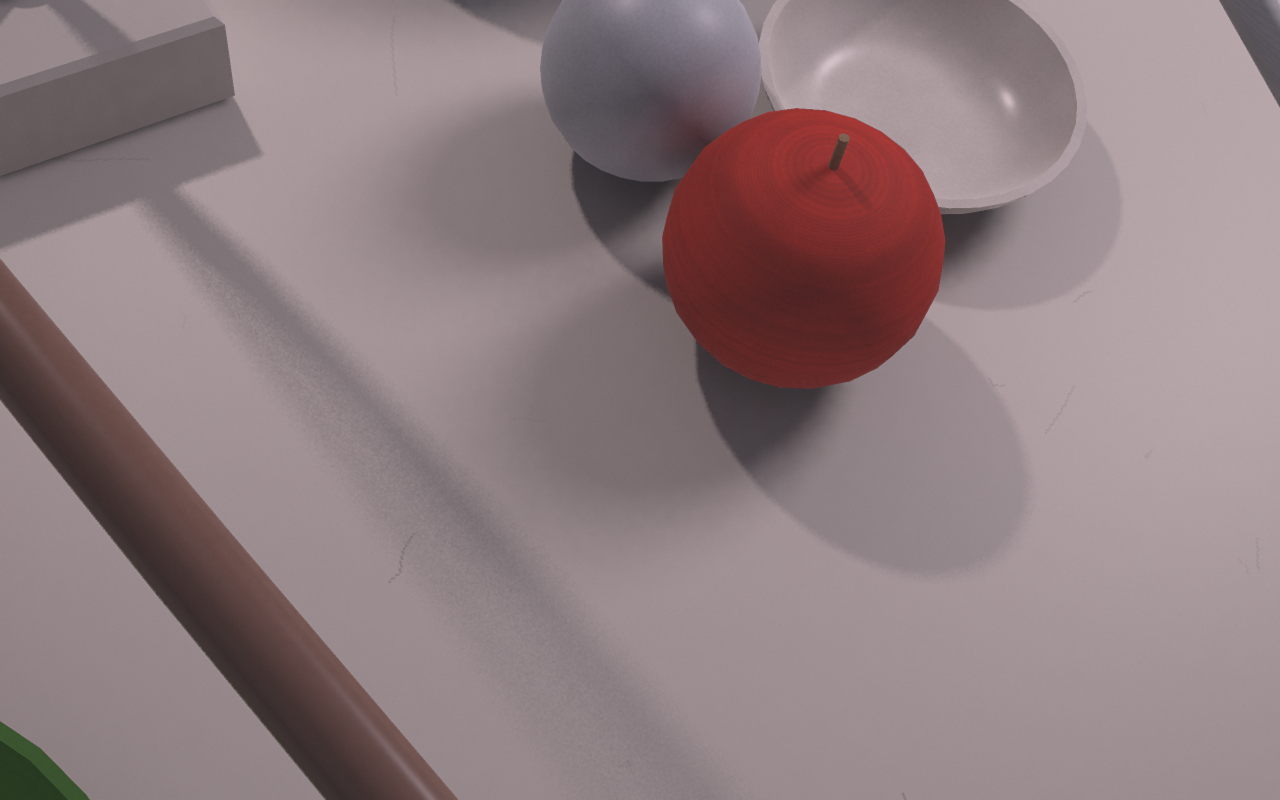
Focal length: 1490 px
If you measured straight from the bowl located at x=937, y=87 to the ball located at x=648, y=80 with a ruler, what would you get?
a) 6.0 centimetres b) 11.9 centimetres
b
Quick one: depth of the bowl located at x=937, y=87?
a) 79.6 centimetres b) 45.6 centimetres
b
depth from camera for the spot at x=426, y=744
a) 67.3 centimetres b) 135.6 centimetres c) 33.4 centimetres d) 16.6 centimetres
c
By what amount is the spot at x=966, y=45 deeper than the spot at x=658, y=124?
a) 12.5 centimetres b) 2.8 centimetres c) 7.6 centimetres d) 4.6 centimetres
c
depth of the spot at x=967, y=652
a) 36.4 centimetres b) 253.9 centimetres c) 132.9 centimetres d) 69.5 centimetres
a
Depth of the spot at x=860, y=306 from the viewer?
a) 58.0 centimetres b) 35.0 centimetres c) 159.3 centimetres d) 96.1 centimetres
b
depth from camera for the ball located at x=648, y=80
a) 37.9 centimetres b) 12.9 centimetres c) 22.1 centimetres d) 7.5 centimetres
a
